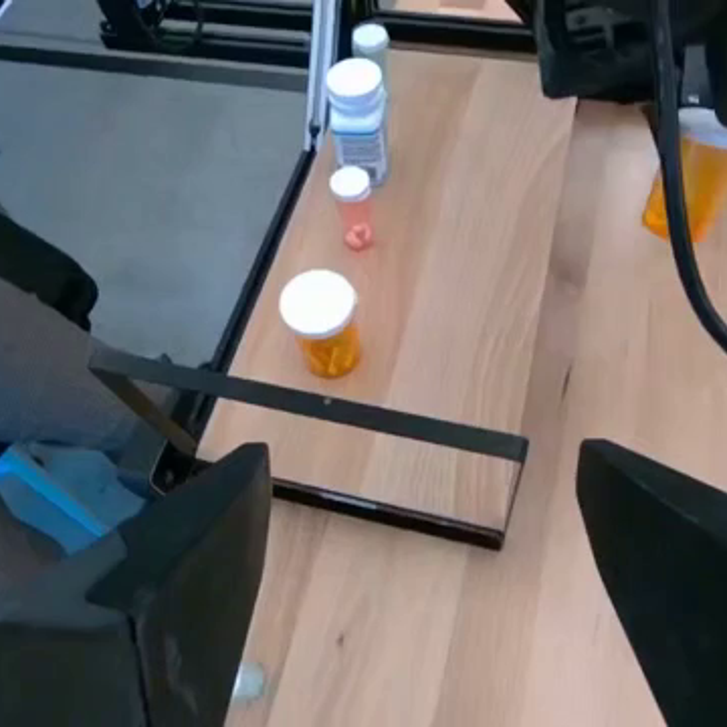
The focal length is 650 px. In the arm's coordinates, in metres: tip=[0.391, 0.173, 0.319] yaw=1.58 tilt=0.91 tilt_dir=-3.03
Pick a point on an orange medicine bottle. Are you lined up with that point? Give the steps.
Orange medicine bottle: at (320, 295)
Going straight down, the gripper lands at: (464, 665)
Error right in the image: about -0.071 m
Error up in the image: about 0.188 m
Image right, in the arm's axes = (cos(yaw), sin(yaw)) = (cos(1.58), sin(1.58)) = (-0.009, 1.000)
Image up, in the arm's axes = (-sin(yaw), cos(yaw)) = (-1.000, -0.009)
Move = error right * image right + error up * image up = -0.071 * (-0.009, 1.000) + 0.188 * (-1.000, -0.009) = (-0.187, -0.073) m
New position = tip + move = (0.391, 0.173) + (-0.187, -0.073) = (0.204, 0.100) m
Length of the move = sqrt((-0.187)^2 + (-0.073)^2) = 0.201 m
Lined up (within 0.02 m)? 0.201 >= 0.02, so no
